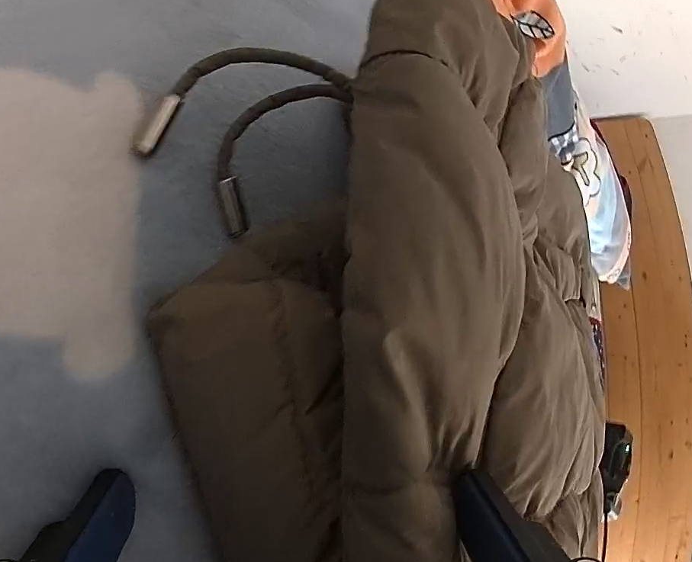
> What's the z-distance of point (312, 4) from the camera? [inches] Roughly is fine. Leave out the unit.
9
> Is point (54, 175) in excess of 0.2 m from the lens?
No
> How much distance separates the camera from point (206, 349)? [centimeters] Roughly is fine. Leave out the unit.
11
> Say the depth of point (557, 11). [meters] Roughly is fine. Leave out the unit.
0.43
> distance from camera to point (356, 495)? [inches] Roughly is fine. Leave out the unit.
4
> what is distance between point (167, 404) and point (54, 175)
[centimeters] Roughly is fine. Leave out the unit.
7
